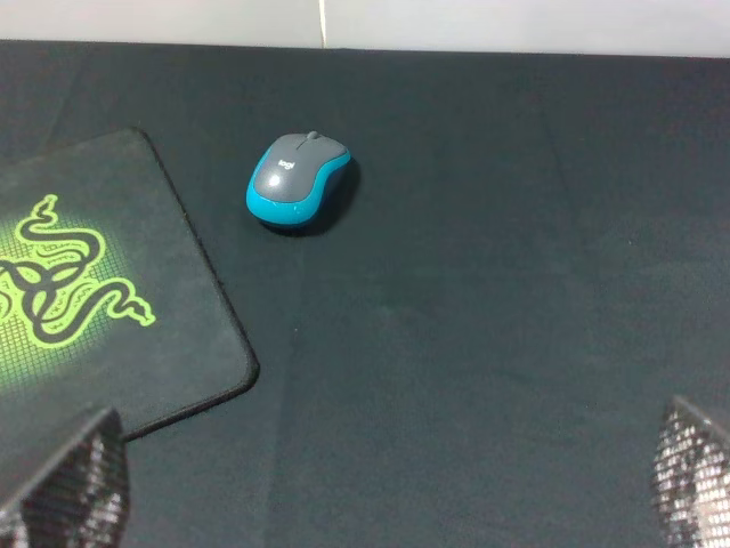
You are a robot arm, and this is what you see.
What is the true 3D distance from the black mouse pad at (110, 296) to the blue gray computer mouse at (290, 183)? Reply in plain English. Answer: The distance from the black mouse pad at (110, 296) to the blue gray computer mouse at (290, 183) is 14.4 centimeters.
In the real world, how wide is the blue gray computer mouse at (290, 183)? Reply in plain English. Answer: The estimated width of the blue gray computer mouse at (290, 183) is 5.4 centimeters.
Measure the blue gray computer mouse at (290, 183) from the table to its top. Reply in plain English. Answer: As it sits, the blue gray computer mouse at (290, 183) is 4.3 centimeters tall.
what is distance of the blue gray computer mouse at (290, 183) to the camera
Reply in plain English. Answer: The photo places the blue gray computer mouse at (290, 183) at a depth of 48.4 centimeters.
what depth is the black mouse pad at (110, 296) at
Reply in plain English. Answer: The depth of the black mouse pad at (110, 296) is 46.7 centimeters.
